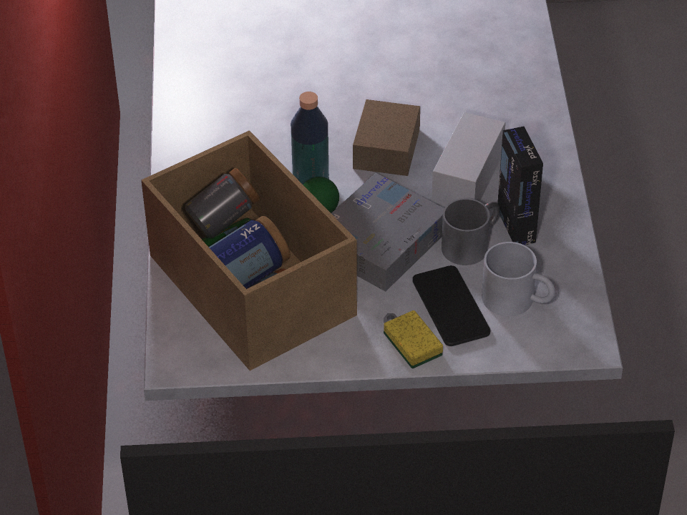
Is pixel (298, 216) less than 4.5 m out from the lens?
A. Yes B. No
A.
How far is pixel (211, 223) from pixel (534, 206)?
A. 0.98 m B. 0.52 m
B.
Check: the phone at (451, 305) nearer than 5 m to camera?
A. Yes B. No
A.
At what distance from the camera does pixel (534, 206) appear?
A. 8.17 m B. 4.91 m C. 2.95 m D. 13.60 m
C.
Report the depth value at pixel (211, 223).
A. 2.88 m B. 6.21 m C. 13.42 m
A.
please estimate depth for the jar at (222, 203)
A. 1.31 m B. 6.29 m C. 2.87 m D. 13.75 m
C.
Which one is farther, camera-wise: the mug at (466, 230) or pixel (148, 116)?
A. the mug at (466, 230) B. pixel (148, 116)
B.
